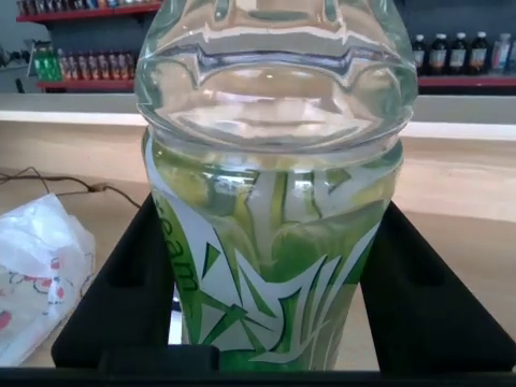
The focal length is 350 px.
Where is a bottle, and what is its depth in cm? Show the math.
Pixel: (439, 47)
Endpoints: (438, 33), (438, 74)
Apparent span = 74 - 33 = 41 px
Actual span ≈ 20.9 cm
Depth = focal length × actual span / apparent span = 350 × 20.9 / 41 = 178.4 cm
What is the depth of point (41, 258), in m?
0.46
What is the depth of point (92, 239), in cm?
49.0
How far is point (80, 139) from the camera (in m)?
0.71
